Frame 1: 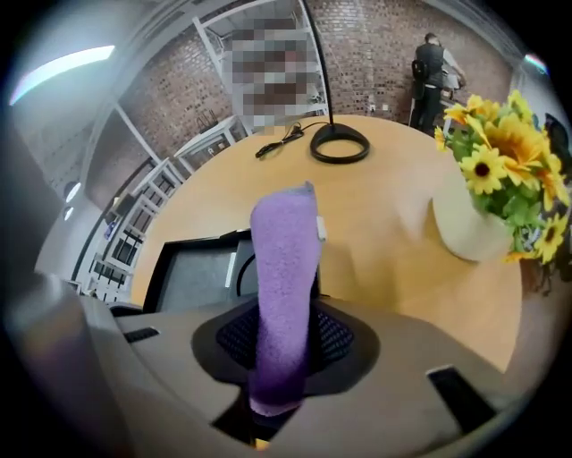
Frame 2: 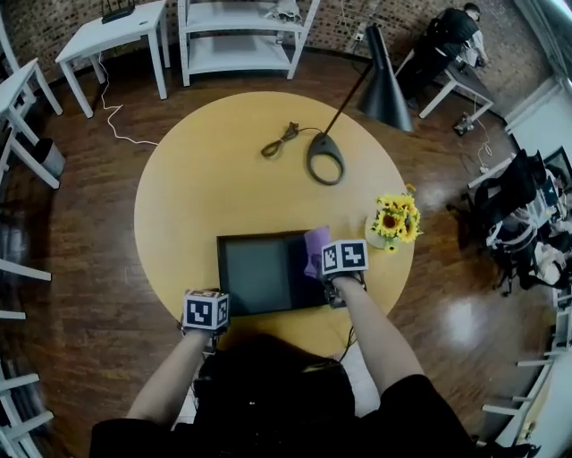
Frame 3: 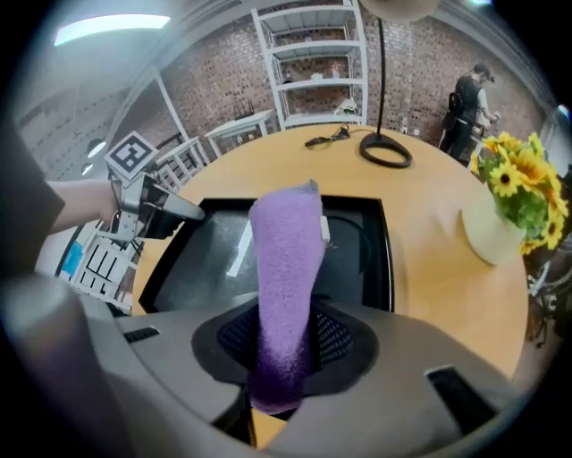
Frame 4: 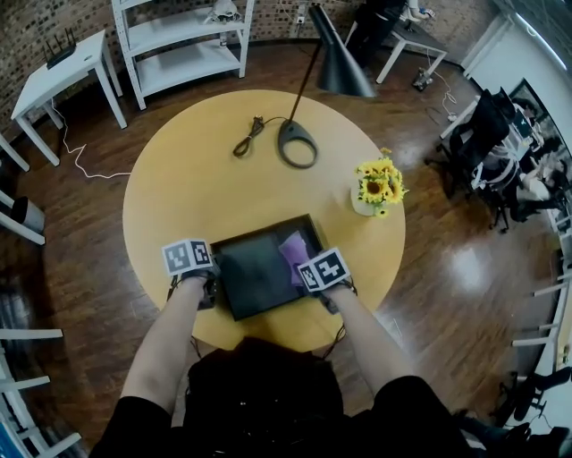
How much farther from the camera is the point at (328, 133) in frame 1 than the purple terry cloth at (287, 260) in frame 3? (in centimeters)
23.8 centimeters.
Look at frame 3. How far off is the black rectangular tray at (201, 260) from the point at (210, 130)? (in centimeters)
298.1 centimeters.
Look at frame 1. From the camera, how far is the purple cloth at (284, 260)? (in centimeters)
7.8 centimeters.
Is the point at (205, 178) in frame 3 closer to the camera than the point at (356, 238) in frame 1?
No.
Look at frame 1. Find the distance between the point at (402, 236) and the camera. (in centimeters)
14.5 centimeters.
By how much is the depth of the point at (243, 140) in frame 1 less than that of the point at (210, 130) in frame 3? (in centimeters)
153.7 centimeters.
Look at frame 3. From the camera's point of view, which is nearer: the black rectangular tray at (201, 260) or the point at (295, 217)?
The point at (295, 217).
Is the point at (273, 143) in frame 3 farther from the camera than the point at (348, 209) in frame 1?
Yes.
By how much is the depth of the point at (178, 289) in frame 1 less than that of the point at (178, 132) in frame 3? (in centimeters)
183.4 centimeters.
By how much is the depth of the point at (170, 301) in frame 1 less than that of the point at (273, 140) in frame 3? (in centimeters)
31.2 centimeters.
